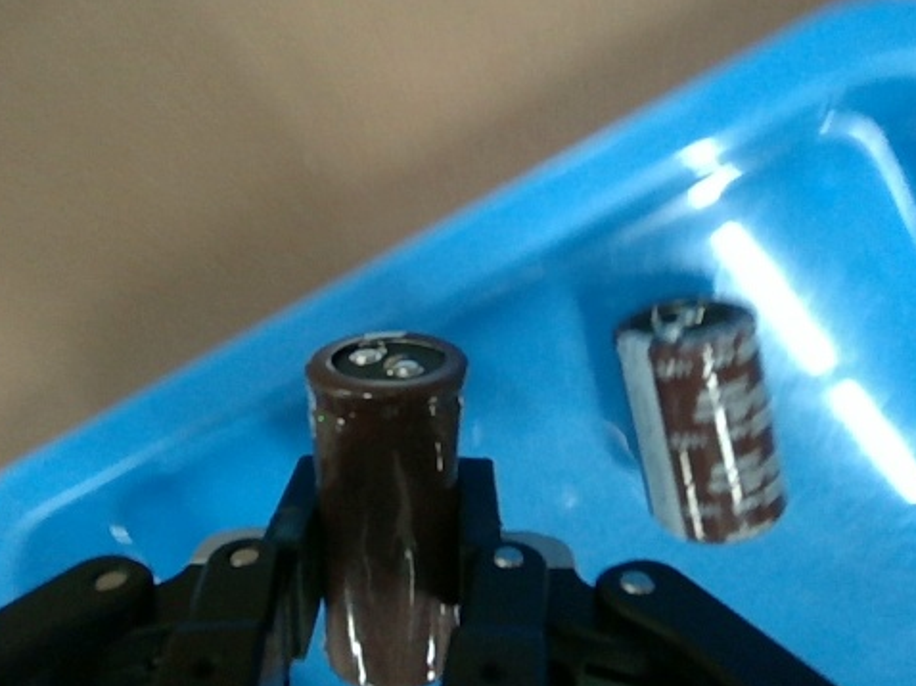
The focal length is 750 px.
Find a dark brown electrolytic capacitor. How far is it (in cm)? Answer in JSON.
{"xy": [386, 389], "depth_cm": 12.5}
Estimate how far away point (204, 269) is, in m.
0.185
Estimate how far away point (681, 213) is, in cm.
17.0
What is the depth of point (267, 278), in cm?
18.4
